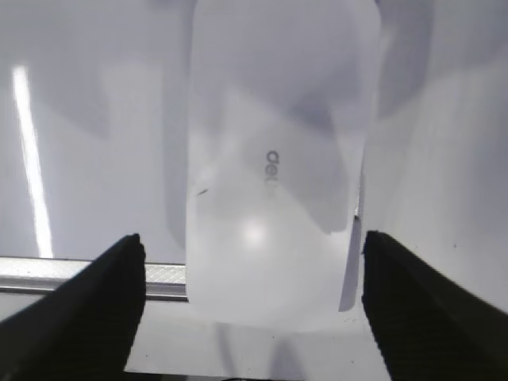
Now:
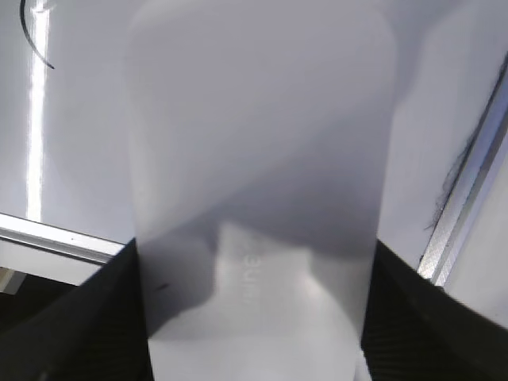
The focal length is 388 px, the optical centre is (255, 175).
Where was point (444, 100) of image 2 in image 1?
out of view
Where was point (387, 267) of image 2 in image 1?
on the gripper
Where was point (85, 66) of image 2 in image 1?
out of view
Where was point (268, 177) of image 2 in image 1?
out of view
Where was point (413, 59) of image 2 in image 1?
out of view
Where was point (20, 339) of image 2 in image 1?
on the gripper
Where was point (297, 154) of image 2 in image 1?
out of view
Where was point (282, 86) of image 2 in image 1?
out of view
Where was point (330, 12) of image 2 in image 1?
out of view
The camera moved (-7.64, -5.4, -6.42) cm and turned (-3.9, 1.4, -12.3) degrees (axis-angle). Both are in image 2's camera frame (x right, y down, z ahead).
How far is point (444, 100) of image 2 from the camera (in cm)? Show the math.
Same point in image 1: out of view, so can't triangulate
Estimated depth ≈ 21.0 cm
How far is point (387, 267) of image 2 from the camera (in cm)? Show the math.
Same point in image 1: it moves with the camera, so can't triangulate
Estimated depth ≈ 9.4 cm
